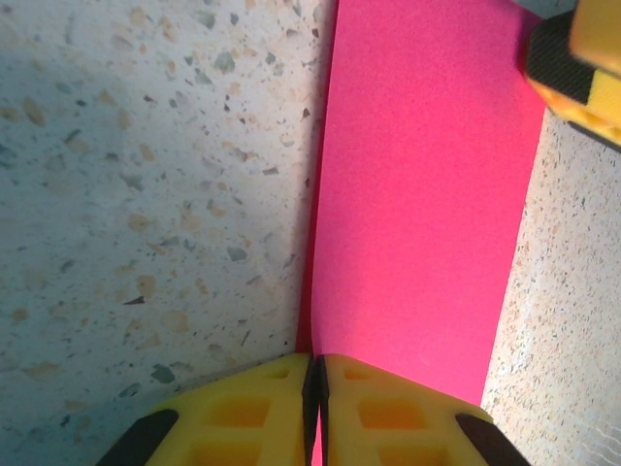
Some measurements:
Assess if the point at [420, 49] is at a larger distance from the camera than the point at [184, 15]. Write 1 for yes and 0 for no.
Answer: 1
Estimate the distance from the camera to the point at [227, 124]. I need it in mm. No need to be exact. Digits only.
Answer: 68
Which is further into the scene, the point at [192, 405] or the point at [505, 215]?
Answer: point at [505, 215]
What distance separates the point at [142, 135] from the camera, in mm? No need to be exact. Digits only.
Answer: 60
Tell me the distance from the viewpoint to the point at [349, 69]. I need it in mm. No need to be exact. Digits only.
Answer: 80
